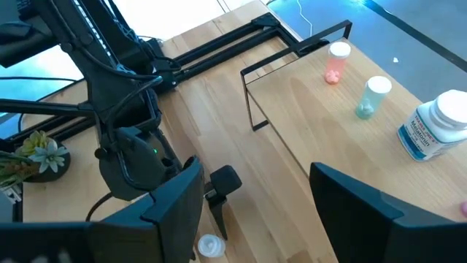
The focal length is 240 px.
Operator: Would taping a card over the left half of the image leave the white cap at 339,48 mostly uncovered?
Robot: yes
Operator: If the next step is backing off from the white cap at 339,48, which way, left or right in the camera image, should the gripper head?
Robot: left
